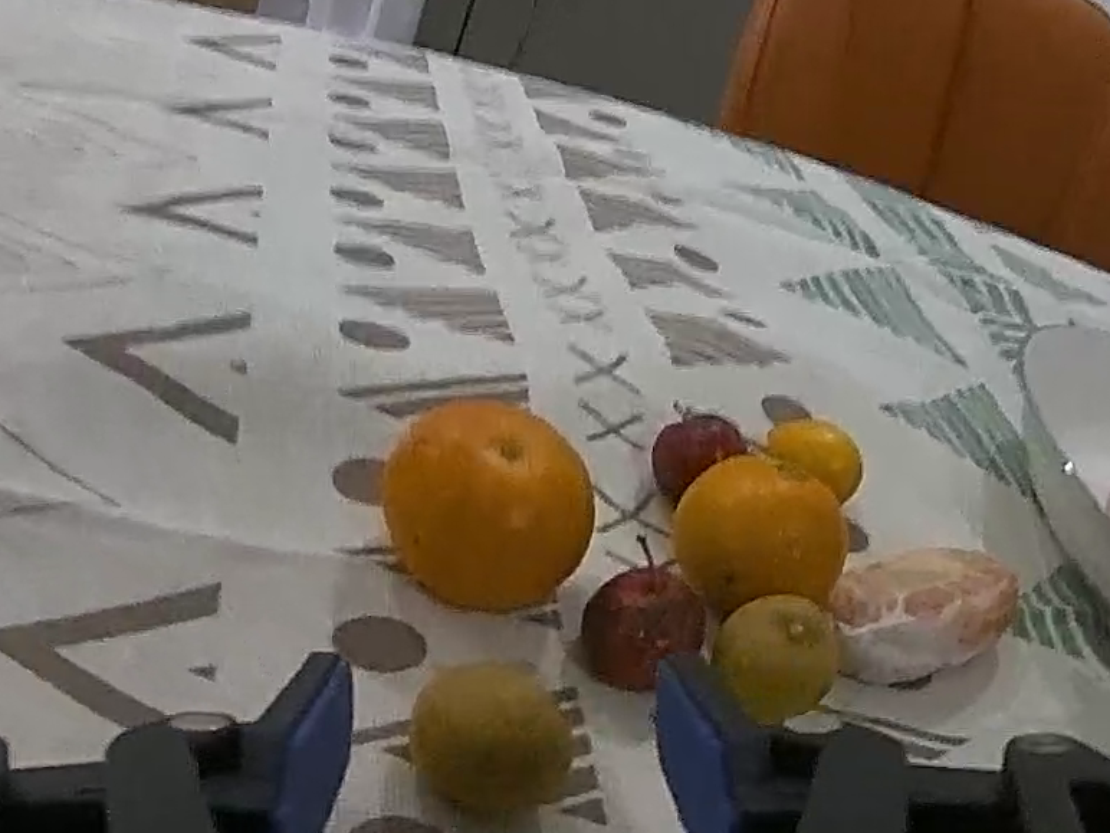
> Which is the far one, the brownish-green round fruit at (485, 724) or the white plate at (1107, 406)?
the white plate
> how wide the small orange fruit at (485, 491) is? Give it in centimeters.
about 4.1 centimeters
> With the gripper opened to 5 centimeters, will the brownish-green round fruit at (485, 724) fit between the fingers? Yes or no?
yes
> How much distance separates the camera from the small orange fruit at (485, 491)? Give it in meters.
about 0.200 meters
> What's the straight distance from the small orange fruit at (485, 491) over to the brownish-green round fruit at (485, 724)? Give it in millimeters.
about 47 millimeters
